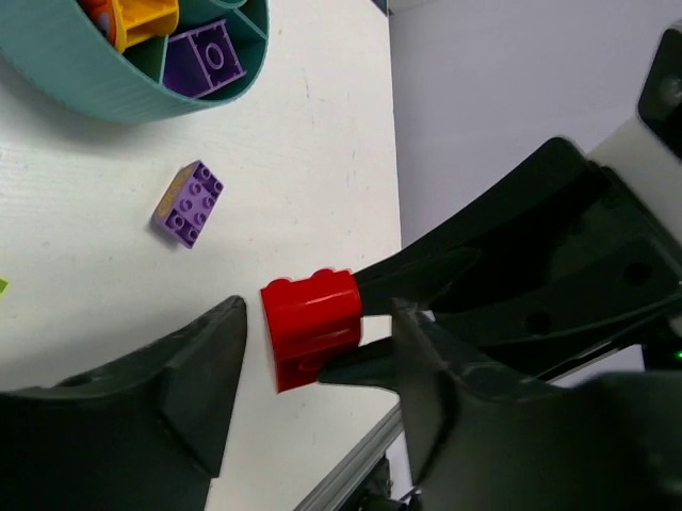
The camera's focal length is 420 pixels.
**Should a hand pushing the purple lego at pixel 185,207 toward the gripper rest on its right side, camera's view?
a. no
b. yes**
a

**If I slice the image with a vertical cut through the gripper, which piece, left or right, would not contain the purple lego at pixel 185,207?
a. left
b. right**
b

